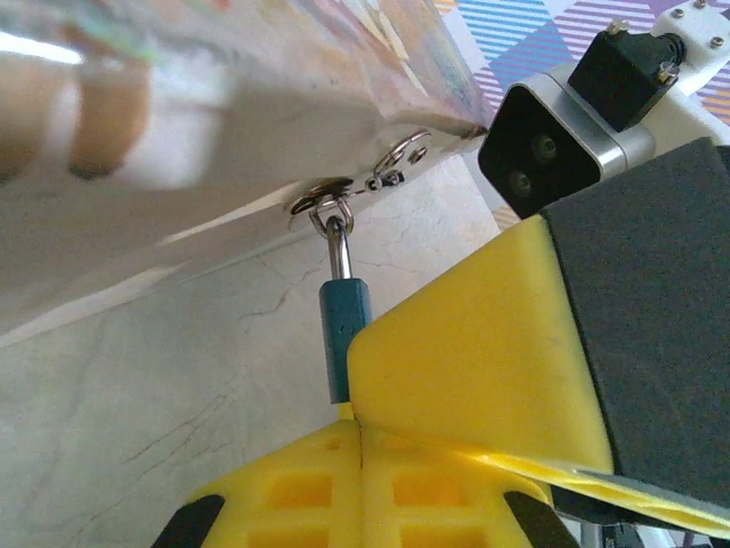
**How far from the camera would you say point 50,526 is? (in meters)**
0.082

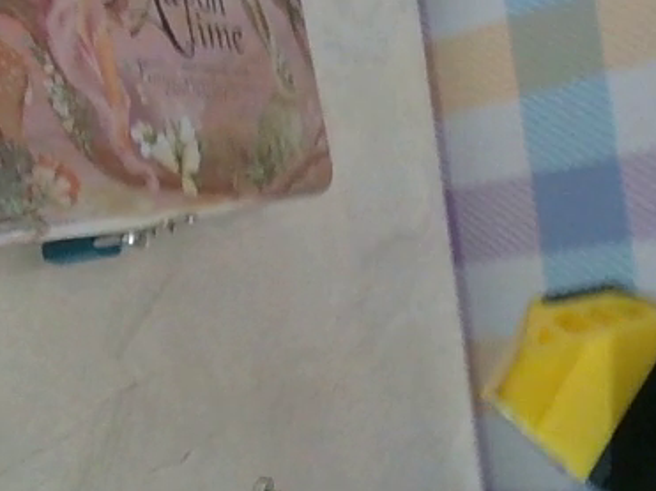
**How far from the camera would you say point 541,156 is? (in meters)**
0.787

